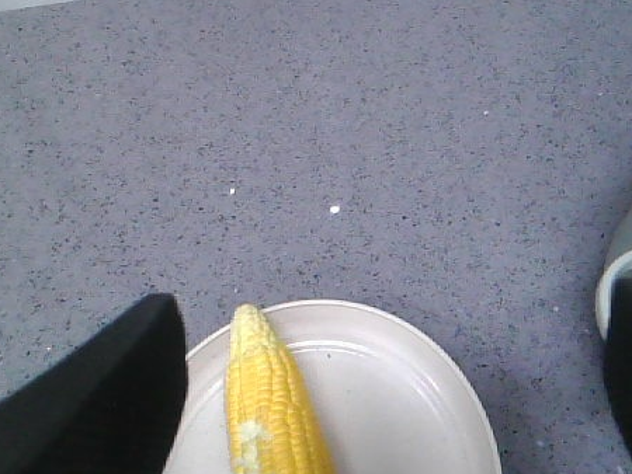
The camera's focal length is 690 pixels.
please estimate depth for the cream plate
[cm] Answer: Approx. 37.8 cm
please estimate depth for the corn seen at column 284, row 469
[cm] Answer: Approx. 32.2 cm
How much should the hand move up or down, in its own frame, to line up with the cream plate (cm)? Answer: 19.8 cm down
what correction lines the end effector up with the corn seen at column 284, row 469? horizontal and vertical
[cm] Answer: 4.8 cm to the left; 18.1 cm down
Compute the lateral displacement of the cream plate from the center of the fingertips. [cm] Answer: 0.8 cm to the right
